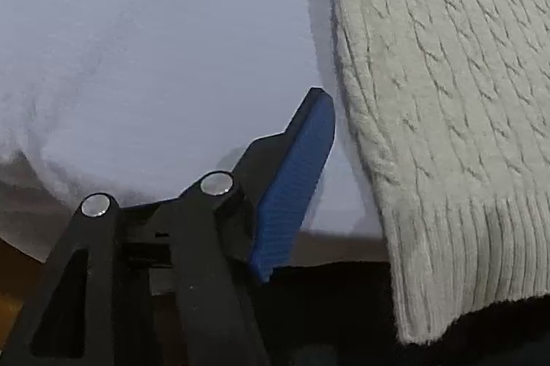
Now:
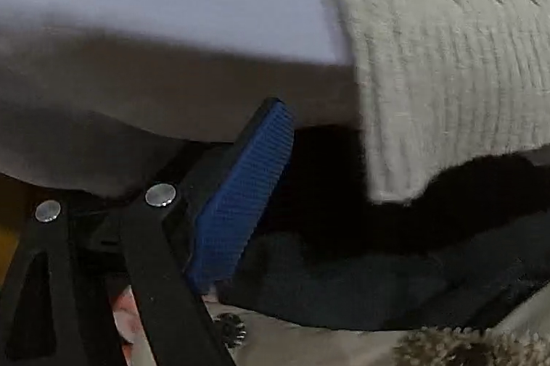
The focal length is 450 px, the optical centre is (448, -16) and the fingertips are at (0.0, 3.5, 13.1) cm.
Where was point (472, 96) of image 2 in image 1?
[489, 253]
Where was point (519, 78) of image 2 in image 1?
[533, 236]
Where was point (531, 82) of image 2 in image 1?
[545, 239]
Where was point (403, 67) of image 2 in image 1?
[427, 237]
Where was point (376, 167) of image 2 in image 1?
[403, 316]
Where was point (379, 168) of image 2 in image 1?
[405, 316]
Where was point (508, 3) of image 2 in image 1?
[526, 171]
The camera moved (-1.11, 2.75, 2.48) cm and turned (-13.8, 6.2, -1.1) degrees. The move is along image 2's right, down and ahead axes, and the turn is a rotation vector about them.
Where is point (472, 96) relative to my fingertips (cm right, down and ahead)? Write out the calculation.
Same point in image 1: (489, 253)
Lens distortion: too large to triangulate
Depth by eye ≈ 14.4 cm
Right of the camera = (x - centre x) × depth / focal length = (472 - 448) × 14.4 / 450 = 0.8 cm
Down from the camera = (y - centre y) × depth / focal length = (96 - (-16)) × 14.4 / 450 = 3.6 cm
From the fingertips = (right, down, depth) - fingertips = (0.8, 3.6, 14.4) - (0.0, 3.5, 13.1) = (0.8, 0.1, 1.3) cm
Between the fingers? maybe
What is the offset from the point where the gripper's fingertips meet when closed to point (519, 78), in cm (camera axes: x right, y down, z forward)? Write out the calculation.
Same point in image 1: (533, 236)
Lens distortion: too large to triangulate
Depth by eye ≈ 16.0 cm
Right of the camera = (x - centre x) × depth / focal length = (519 - 448) × 16.0 / 450 = 2.5 cm
Down from the camera = (y - centre y) × depth / focal length = (78 - (-16)) × 16.0 / 450 = 3.3 cm
From the fingertips = (right, down, depth) - fingertips = (2.5, 3.3, 16.0) - (0.0, 3.5, 13.1) = (2.5, -0.2, 2.9) cm
Between the fingers? no
